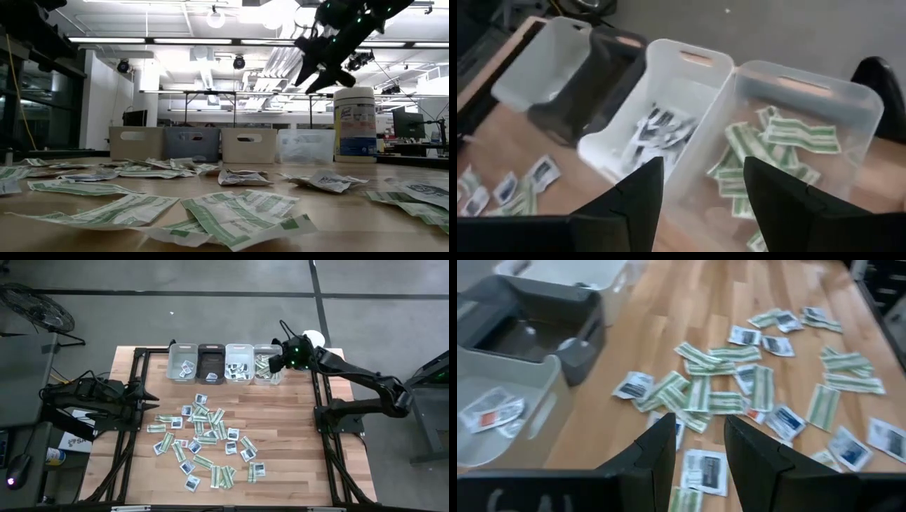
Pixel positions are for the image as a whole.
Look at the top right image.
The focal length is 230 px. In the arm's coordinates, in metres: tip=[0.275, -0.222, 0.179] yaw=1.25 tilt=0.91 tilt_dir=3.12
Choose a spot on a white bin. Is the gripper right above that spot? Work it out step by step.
White bin: pixel (666, 120)
Where the gripper would land: (752, 214)
Error right in the image ≈ -0.103 m
Error up in the image ≈ 0.135 m
Image right, in the arm's axes = (cos(yaw), sin(yaw)) = (cos(1.25), sin(1.25)) = (0.315, 0.949)
Image up, in the arm's axes = (-sin(yaw), cos(yaw)) = (-0.949, 0.315)
Move = error right · image right + error up · image up = -0.103 · (0.315, 0.949) + 0.135 · (-0.949, 0.315) = (-0.161, -0.055) m
Goal = tip + move = (0.275, -0.222) + (-0.161, -0.055) = (0.114, -0.277) m
Distance to move = √((-0.161)² + (-0.055)²) = 0.170 m
Lined up (within 0.02 m)? 0.170 ≥ 0.02, so no
